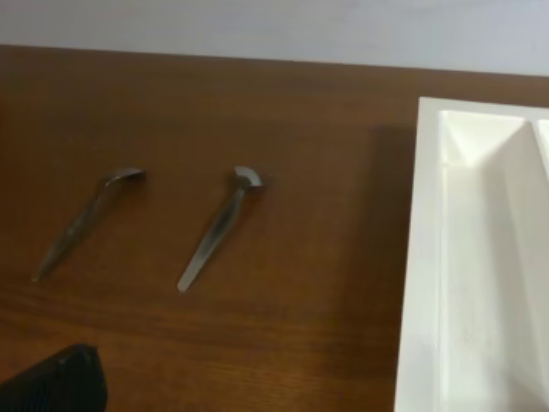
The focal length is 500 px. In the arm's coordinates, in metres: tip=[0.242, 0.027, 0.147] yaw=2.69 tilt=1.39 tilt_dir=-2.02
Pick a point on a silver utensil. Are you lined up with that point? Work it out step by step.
Silver utensil: at (74, 231)
Going straight down, the gripper lands: below the picture
Offset right in the picture ≈ -0.195 m
Offset up in the picture ≈ 0.216 m
Picture right, in the arm's axes = (cos(yaw), sin(yaw)) = (cos(2.69), sin(2.69)) = (-0.900, 0.436)
Picture up, in the arm's axes = (-sin(yaw), cos(yaw)) = (-0.436, -0.900)
Move = offset right · picture right + offset up · picture up = -0.195 · (-0.900, 0.436) + 0.216 · (-0.436, -0.900) = (0.081, -0.279) m
Goal = tip + move = (0.242, 0.027) + (0.081, -0.279) = (0.323, -0.252) m
Length of the move = √(0.081² + (-0.279)²) = 0.291 m
Lined up (within 0.02 m)? 0.291 ≥ 0.02, so no
